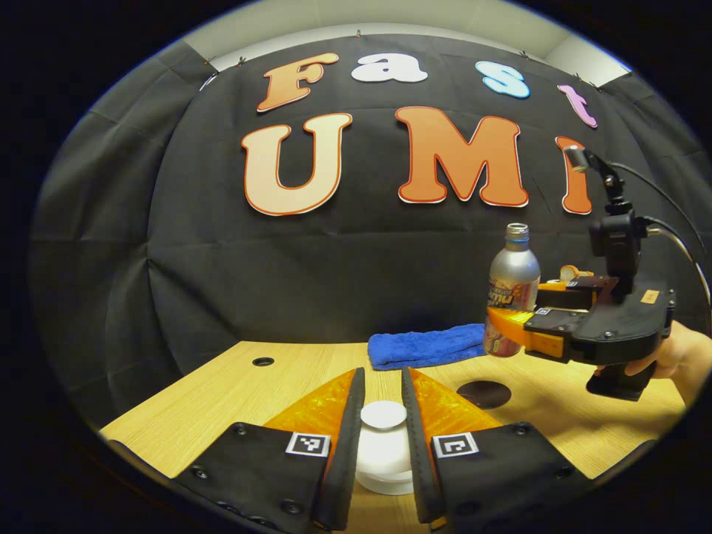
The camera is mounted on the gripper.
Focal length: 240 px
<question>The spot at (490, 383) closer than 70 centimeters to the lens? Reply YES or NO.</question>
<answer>YES</answer>
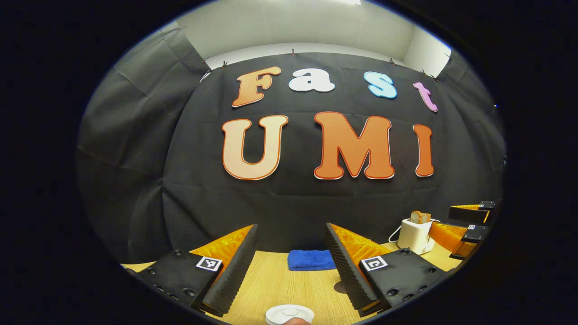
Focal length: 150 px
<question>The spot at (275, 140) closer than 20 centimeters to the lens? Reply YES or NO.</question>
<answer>NO</answer>
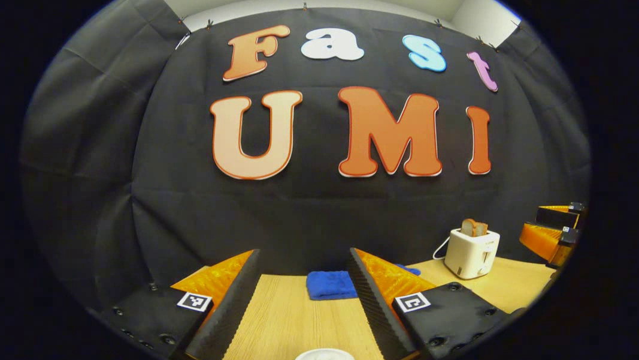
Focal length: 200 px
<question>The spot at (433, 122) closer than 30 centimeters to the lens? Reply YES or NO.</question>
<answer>NO</answer>
